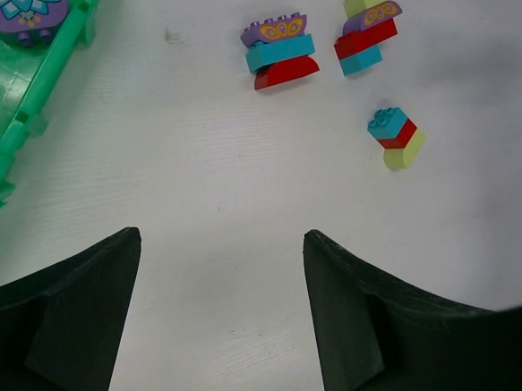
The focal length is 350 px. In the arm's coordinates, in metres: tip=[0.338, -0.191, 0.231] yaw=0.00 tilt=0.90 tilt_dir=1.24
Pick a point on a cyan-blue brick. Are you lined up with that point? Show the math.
Cyan-blue brick: at (363, 60)
Where the gripper would land if lowered straight down: (145, 203)
Offset right in the image ≈ 0.228 m
Offset up in the image ≈ 0.155 m
Image right, in the arm's axes = (cos(yaw), sin(yaw)) = (cos(0.00), sin(0.00)) = (1.000, 0.000)
Image up, in the arm's axes = (-sin(yaw), cos(yaw)) = (0.000, 1.000)
Move = offset right · image right + offset up · image up = 0.228 · (1.000, 0.000) + 0.155 · (0.000, 1.000) = (0.228, 0.155) m
Target = tip + move = (0.338, -0.191) + (0.228, 0.155) = (0.566, -0.036) m
Length of the move = √(0.228² + 0.155²) = 0.276 m
Lined up (within 0.02 m)? 0.276 ≥ 0.02, so no
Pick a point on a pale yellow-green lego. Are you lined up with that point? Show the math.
Pale yellow-green lego: at (397, 158)
Where the gripper would land if lowered straight down: (145, 203)
Offset right in the image ≈ 0.292 m
Offset up in the image ≈ 0.049 m
Image right, in the arm's axes = (cos(yaw), sin(yaw)) = (cos(0.00), sin(0.00)) = (1.000, 0.000)
Image up, in the arm's axes = (-sin(yaw), cos(yaw)) = (0.000, 1.000)
Move = offset right · image right + offset up · image up = 0.292 · (1.000, 0.000) + 0.049 · (0.000, 1.000) = (0.292, 0.049) m
Target = tip + move = (0.338, -0.191) + (0.292, 0.049) = (0.630, -0.142) m
Length of the move = √(0.292² + 0.049²) = 0.296 m
Lined up (within 0.02 m)? 0.296 ≥ 0.02, so no
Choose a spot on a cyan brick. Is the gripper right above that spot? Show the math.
Cyan brick: at (262, 55)
Where the gripper would land if lowered straight down: (145, 203)
Offset right in the image ≈ 0.106 m
Offset up in the image ≈ 0.144 m
Image right, in the arm's axes = (cos(yaw), sin(yaw)) = (cos(0.00), sin(0.00)) = (1.000, 0.000)
Image up, in the arm's axes = (-sin(yaw), cos(yaw)) = (0.000, 1.000)
Move = offset right · image right + offset up · image up = 0.106 · (1.000, 0.000) + 0.144 · (0.000, 1.000) = (0.106, 0.144) m
Target = tip + move = (0.338, -0.191) + (0.106, 0.144) = (0.444, -0.047) m
Length of the move = √(0.106² + 0.144²) = 0.179 m
Lined up (within 0.02 m)? 0.179 ≥ 0.02, so no
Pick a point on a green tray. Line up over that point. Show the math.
Green tray: at (1, 82)
Where the gripper would land if lowered straight down: (145, 203)
Offset right in the image ≈ -0.119 m
Offset up in the image ≈ 0.105 m
Image right, in the arm's axes = (cos(yaw), sin(yaw)) = (cos(0.00), sin(0.00)) = (1.000, 0.000)
Image up, in the arm's axes = (-sin(yaw), cos(yaw)) = (0.000, 1.000)
Move = offset right · image right + offset up · image up = -0.119 · (1.000, 0.000) + 0.105 · (0.000, 1.000) = (-0.119, 0.105) m
Target = tip + move = (0.338, -0.191) + (-0.119, 0.105) = (0.219, -0.086) m
Length of the move = √((-0.119)² + 0.105²) = 0.159 m
Lined up already (within 0.02 m)? 0.159 ≥ 0.02, so no
